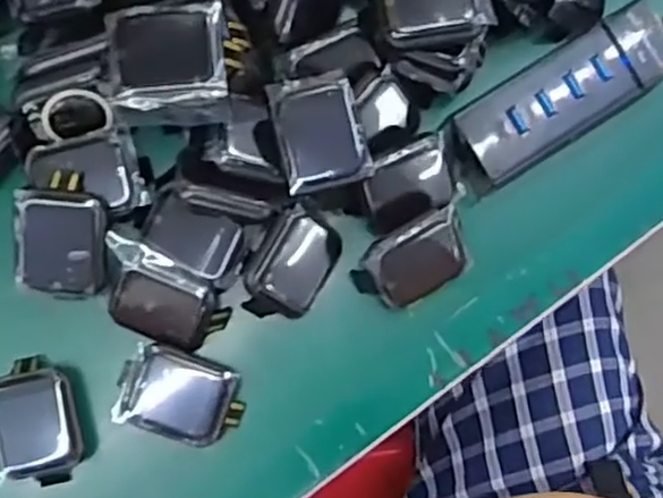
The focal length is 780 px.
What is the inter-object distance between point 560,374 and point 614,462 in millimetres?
71

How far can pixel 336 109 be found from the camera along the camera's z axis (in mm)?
329

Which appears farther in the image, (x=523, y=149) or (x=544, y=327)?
(x=544, y=327)

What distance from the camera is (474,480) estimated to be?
1.803ft

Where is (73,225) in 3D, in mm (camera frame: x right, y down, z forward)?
(-104, -9, 317)

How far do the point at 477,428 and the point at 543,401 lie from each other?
51mm

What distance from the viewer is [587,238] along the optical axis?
0.365 metres

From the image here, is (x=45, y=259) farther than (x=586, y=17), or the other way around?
(x=586, y=17)

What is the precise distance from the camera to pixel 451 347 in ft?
1.163

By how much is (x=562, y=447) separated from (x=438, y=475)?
0.316 ft

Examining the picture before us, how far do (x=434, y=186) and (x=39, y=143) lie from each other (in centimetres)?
17.1

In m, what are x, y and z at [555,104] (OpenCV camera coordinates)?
(0.098, -0.061, 0.348)

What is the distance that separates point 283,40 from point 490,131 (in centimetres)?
9.6

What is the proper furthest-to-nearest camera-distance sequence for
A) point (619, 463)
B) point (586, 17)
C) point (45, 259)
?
point (619, 463), point (586, 17), point (45, 259)

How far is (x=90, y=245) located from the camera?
1.046 feet

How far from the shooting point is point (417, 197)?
356 millimetres

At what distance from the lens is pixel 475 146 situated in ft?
1.134

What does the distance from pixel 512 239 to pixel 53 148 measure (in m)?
0.207

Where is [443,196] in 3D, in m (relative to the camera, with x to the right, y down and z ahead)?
(0.051, -0.023, 0.358)

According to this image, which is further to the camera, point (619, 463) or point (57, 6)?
point (619, 463)

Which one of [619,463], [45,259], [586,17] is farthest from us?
[619,463]

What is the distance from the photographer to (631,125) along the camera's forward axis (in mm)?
367

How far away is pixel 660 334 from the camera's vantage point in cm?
129.9
